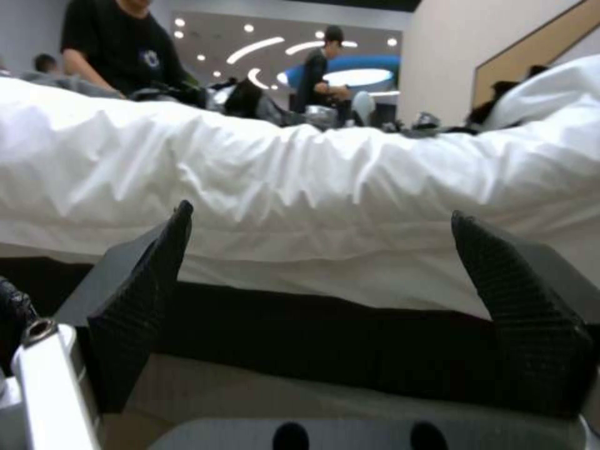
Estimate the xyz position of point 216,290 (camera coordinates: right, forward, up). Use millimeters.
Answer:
(-152, 549, -93)

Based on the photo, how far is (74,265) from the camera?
530 millimetres

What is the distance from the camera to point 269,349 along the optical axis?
571mm

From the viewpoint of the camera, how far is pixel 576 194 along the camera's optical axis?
1.606 feet

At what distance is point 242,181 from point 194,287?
17.5 centimetres

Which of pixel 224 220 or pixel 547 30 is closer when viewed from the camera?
pixel 224 220

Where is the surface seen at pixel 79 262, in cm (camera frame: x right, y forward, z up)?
(-38.4, 52.2, -5.1)

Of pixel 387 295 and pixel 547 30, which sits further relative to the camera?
pixel 547 30

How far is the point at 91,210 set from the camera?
49.1 cm

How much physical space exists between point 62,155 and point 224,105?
27.5 cm

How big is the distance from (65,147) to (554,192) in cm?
80.1

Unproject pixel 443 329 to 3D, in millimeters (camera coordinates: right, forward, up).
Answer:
(259, 546, -144)

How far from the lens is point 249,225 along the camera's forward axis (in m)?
0.49

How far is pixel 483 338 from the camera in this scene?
0.55m

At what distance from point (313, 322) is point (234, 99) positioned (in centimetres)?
36.2

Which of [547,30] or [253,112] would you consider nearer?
[253,112]

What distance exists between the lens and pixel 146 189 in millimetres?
500

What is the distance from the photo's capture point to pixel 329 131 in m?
0.54

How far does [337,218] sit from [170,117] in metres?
0.32

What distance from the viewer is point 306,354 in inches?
22.27

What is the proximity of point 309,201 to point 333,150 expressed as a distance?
0.266ft
